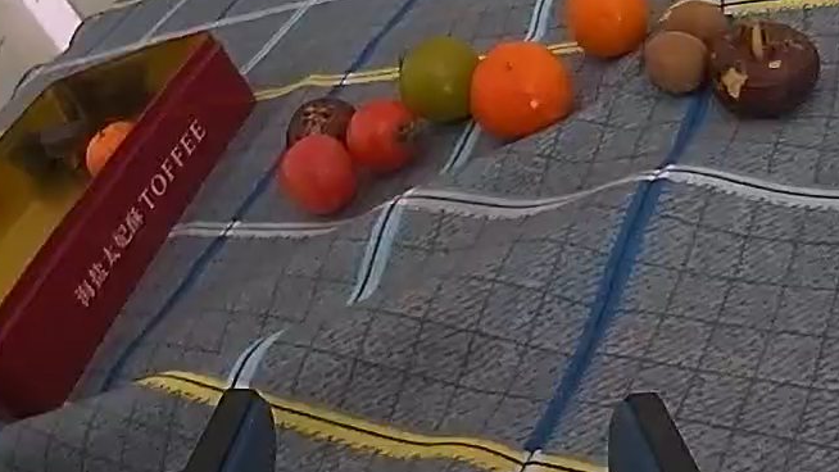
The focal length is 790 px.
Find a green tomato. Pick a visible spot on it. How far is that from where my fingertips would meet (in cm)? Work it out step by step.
Where the fingertips would meet: pixel (443, 419), depth ≈ 12.9 cm
Green tomato: pixel (436, 69), depth ≈ 33.0 cm
Ahead = object depth - fingertip depth = 33.0 - 12.9 = 20.1 cm
Right of the fingertips ≈ -0.1 cm
Down from the fingertips ≈ -9.2 cm
Straight-line distance = √(ahead² + right² + down²) = √(20.1² + (-0.1)² + (-9.2)²) = 22.1 cm
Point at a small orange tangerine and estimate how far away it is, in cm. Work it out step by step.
Pixel: (522, 87)
Edge pixels: (471, 108), (564, 67)
Size in the image = √((564 - 471)² + (108 - 67)²) = 102 px
Real size ≈ 4.0 cm
Depth = focal length · real size / size in the image = 790 · 4.0 / 102 = 31.0 cm
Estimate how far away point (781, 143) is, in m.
0.250
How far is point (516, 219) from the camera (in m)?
0.281
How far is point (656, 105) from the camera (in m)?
0.296
